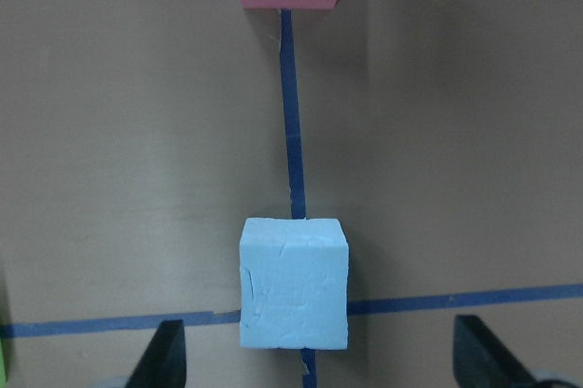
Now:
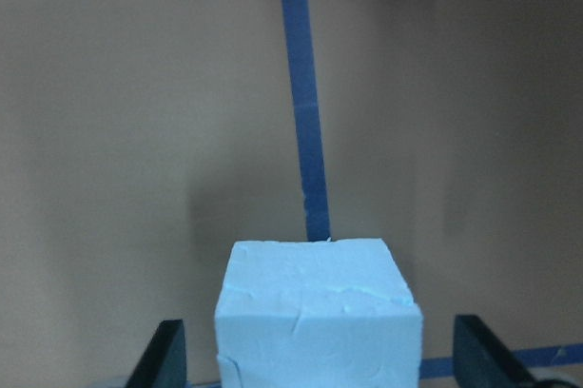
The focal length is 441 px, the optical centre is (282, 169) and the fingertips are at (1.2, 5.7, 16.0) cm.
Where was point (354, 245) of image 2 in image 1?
[319, 221]
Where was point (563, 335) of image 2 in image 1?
[452, 287]
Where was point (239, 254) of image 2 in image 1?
[250, 222]
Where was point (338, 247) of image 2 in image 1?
[309, 221]
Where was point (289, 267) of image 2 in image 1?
[280, 228]
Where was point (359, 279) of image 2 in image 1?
[318, 233]
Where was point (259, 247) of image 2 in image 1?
[262, 220]
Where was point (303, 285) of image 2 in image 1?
[287, 235]
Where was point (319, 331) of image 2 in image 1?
[294, 255]
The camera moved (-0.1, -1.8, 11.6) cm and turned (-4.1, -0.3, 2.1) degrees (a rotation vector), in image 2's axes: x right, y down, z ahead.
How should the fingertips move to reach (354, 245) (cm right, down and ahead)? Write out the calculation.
Same point in image 1: (319, 221)
Lens distortion: small
With the camera's turn undone = (319, 221) rotated by (4.1, 0.3, -2.1) degrees = (322, 188)
Parallax in y = 188 − 245 = -57 px
Pixels from centre = 188 − 169 = 19 px
Depth = (focal length × move down − pixels from centre × move ahead) ÷ parallax = (441 × (-1.8) − 19 × 11.6) ÷ (-57) = (-793.8 − 220.4) ÷ (-57) = -1014.2 ÷ (-57) = 17.8 cm
Right of the camera = (x − centre x) × depth ÷ focal length = (354 − 282) × 17.8 ÷ 441 = 2.9 cm
Down from the camera = (y − centre y) × depth ÷ focal length = (245 − 169) × 17.8 ÷ 441 = 3.1 cm
Offset = (right, down, depth) − fingertips = (2.9, 3.1, 17.8) − (1.2, 5.7, 16.0) = (1.7, -2.6, 1.8) cm
Would closing now pinch that exact spot? no
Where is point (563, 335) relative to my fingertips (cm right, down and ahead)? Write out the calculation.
Same point in image 1: (452, 287)
Lens distortion: small
With the camera's turn undone = (452, 287) rotated by (4.1, 0.3, -2.1) degrees = (456, 248)
Parallax in x = 456 − 563 = -107 px
Pixels from centre = 456 − 282 = 174 px
Depth = (focal length × move right − pixels from centre × move ahead) ÷ parallax = (441 × (-0.1) − 174 × 11.6) ÷ (-107) = (-44.1 − 2018.4) ÷ (-107) = -2062.5 ÷ (-107) = 19.3 cm
Right of the camera = (x − centre x) × depth ÷ focal length = (563 − 282) × 19.3 ÷ 441 = 12.3 cm
Down from the camera = (y − centre y) × depth ÷ focal length = (335 − 169) × 19.3 ÷ 441 = 7.3 cm
Offset = (right, down, depth) − fingertips = (12.3, 7.3, 19.3) − (1.2, 5.7, 16.0) = (11.1, 1.6, 3.3) cm
Would closing now pinch that exact spot? no
